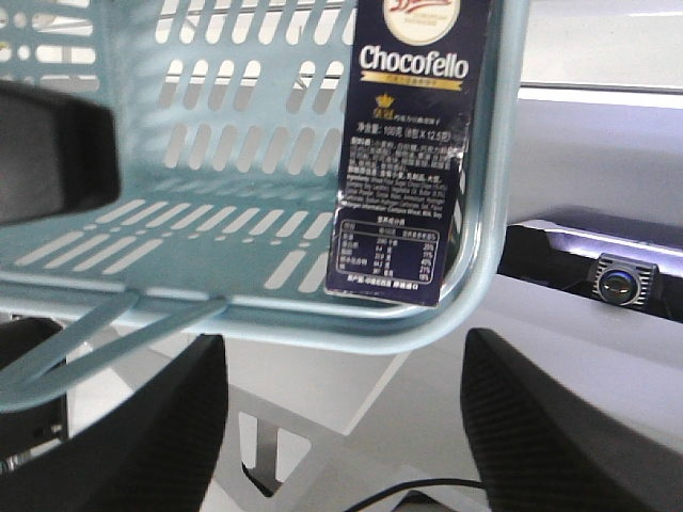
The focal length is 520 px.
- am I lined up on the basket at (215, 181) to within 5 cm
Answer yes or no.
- No.
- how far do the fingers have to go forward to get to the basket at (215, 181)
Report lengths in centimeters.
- 24.7 cm.
